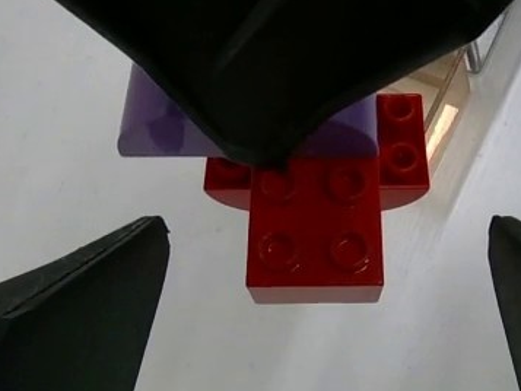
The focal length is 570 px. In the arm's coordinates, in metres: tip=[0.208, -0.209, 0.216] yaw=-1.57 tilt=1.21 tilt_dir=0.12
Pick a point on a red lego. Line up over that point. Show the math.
Red lego: pixel (314, 235)
Going straight down, the gripper lands at: (323, 229)
Gap right in the picture ≈ 0.005 m
Gap up in the picture ≈ -0.005 m
Picture right, in the arm's axes = (cos(yaw), sin(yaw)) = (cos(-1.57), sin(-1.57)) = (0.001, -1.000)
Picture up, in the arm's axes = (-sin(yaw), cos(yaw)) = (1.000, 0.001)
Move = gap right × picture right + gap up × picture up = 0.005 × (0.001, -1.000) + (-0.005) × (1.000, 0.001) = (-0.005, -0.005) m
New position = tip + move = (0.208, -0.209) + (-0.005, -0.005) = (0.203, -0.214) m
Length of the move = √((-0.005)² + (-0.005)²) = 0.007 m
Already lined up (within 0.02 m)? 0.007 < 0.02, so yes
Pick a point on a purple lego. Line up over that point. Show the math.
Purple lego: pixel (158, 129)
Going straight down, the gripper lands at: (323, 229)
Gap right in the picture ≈ -0.026 m
Gap up in the picture ≈ 0.018 m
Picture right, in the arm's axes = (cos(yaw), sin(yaw)) = (cos(-1.57), sin(-1.57)) = (0.001, -1.000)
Picture up, in the arm's axes = (-sin(yaw), cos(yaw)) = (1.000, 0.001)
Move = gap right × picture right + gap up × picture up = -0.026 × (0.001, -1.000) + 0.018 × (1.000, 0.001) = (0.018, 0.026) m
New position = tip + move = (0.208, -0.209) + (0.018, 0.026) = (0.226, -0.183) m
Length of the move = √(0.018² + 0.026²) = 0.032 m
Already lined up (within 0.02 m)? 0.032 ≥ 0.02, so no
